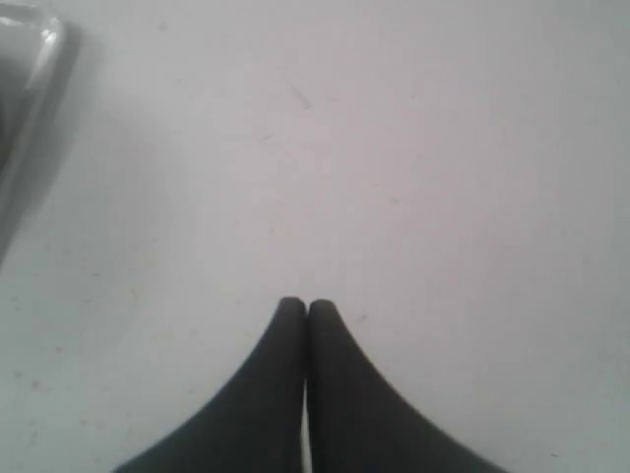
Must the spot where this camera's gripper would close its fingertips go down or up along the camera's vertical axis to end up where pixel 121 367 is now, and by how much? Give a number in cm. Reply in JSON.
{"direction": "down", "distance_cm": 5.9}

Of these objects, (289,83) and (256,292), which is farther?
(289,83)

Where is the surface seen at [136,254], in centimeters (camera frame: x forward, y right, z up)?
(32.1, -11.7, -2.6)

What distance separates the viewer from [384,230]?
0.352m

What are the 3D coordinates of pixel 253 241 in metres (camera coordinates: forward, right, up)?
(0.335, -0.042, -0.019)

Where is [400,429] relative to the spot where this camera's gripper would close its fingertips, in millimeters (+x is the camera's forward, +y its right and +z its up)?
(-51, 13, 1)

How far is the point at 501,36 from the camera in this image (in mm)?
450

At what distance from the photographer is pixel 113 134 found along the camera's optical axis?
1.162 feet

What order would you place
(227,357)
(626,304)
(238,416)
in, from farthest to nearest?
(626,304) > (227,357) > (238,416)

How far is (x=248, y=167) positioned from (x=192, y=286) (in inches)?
3.79

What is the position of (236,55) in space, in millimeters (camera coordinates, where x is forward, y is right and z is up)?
(398, -63, 130)

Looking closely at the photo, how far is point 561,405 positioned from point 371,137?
22.7 cm

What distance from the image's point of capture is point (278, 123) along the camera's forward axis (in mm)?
375

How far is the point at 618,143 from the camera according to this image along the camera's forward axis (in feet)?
1.365

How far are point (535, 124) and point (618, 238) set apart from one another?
0.366 ft

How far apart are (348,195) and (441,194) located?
0.072m

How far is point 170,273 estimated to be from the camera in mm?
319

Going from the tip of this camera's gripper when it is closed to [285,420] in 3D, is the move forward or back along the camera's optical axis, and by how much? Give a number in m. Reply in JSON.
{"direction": "back", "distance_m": 0.049}

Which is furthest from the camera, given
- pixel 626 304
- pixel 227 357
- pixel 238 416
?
pixel 626 304

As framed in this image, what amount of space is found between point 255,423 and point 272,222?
274mm

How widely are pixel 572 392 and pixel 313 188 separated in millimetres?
221

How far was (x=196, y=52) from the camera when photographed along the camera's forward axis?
0.394 metres

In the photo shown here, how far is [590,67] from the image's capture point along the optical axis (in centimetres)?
44.9

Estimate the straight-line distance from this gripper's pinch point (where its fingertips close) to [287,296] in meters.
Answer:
0.204

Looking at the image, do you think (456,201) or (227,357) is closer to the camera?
(227,357)

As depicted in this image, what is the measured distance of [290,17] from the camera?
42.3cm
